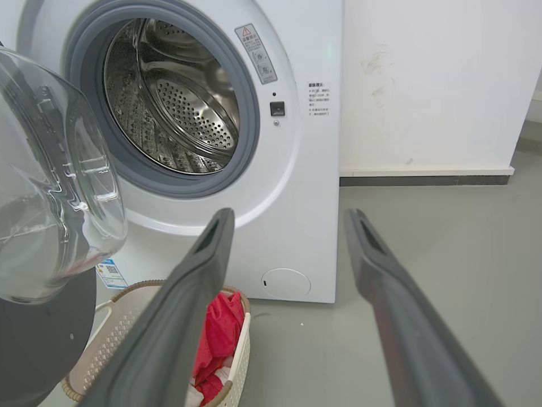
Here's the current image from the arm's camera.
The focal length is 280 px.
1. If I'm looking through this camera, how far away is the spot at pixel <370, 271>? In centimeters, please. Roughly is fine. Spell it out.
nine centimetres
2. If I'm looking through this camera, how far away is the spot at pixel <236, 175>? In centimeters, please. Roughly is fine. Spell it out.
fifty-two centimetres
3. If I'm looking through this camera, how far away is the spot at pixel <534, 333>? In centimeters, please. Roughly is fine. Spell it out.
fifty-six centimetres
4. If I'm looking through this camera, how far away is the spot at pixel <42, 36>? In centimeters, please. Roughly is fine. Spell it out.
forty-five centimetres
